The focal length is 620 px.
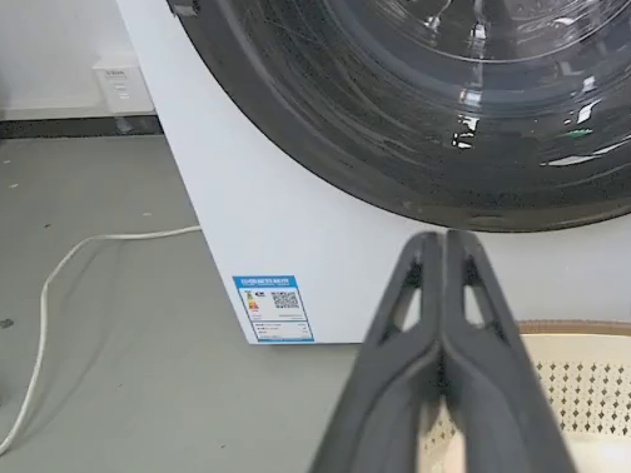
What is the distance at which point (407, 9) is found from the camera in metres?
0.503

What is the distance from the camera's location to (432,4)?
0.498 m

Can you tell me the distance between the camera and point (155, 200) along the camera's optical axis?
1.112 meters

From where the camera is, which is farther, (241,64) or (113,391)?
(113,391)

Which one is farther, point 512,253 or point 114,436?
point 114,436

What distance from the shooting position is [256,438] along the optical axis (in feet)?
2.289

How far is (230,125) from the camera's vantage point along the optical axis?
0.557m

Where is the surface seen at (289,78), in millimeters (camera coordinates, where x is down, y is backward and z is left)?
(-121, -477, 20)

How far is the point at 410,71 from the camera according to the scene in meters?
0.513

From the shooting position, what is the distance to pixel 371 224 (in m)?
0.599

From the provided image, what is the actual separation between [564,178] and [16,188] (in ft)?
3.493

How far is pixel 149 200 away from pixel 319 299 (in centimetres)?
53.3

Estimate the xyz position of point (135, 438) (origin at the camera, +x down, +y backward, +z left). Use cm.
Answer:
(22.2, -73.8, 19.3)

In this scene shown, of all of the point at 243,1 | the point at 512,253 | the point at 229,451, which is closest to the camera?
the point at 243,1

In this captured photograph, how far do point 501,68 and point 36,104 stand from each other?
106.4 centimetres

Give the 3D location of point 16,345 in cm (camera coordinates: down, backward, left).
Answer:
(14.2, -90.4, 38.4)

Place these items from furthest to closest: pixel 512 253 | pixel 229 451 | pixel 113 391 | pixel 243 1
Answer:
1. pixel 113 391
2. pixel 229 451
3. pixel 512 253
4. pixel 243 1

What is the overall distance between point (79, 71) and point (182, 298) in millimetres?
573

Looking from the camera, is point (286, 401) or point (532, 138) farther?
point (286, 401)

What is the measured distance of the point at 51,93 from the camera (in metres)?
1.282

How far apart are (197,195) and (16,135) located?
910mm

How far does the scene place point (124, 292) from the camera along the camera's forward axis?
93.9cm

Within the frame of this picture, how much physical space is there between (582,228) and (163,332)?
1.831 ft
